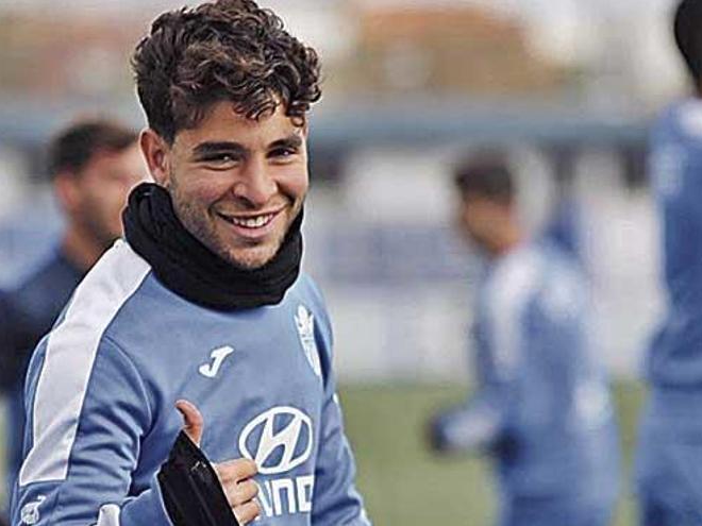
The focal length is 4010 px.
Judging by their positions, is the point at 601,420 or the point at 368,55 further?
the point at 368,55

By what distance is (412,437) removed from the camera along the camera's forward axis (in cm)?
3663

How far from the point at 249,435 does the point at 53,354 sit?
0.45 m

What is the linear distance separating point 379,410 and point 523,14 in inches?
1336

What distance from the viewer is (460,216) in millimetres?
17939

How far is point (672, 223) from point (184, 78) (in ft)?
17.9

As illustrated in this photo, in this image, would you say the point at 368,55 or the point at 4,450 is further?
the point at 368,55

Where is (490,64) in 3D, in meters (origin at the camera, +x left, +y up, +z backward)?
(-2.41, 3.43, -69.26)

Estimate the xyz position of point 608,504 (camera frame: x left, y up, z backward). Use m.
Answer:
(-1.09, -1.02, -16.97)

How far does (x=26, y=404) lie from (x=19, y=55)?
6249cm

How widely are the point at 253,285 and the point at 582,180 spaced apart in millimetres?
57902

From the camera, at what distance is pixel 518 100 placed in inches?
2655

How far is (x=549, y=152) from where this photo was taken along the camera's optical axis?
213 feet

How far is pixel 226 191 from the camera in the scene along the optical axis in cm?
701

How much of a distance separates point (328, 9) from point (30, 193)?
12.3m

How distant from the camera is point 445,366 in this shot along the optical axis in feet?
157

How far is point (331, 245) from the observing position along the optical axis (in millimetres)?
49510

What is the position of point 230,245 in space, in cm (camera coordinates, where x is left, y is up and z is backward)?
(21, 3, -711)

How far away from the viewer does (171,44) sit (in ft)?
23.0

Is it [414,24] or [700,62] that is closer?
[700,62]

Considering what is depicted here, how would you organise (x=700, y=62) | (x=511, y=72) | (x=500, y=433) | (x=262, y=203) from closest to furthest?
(x=262, y=203) < (x=700, y=62) < (x=500, y=433) < (x=511, y=72)

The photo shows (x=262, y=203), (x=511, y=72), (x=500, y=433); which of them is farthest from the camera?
(x=511, y=72)

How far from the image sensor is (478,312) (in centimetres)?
1684
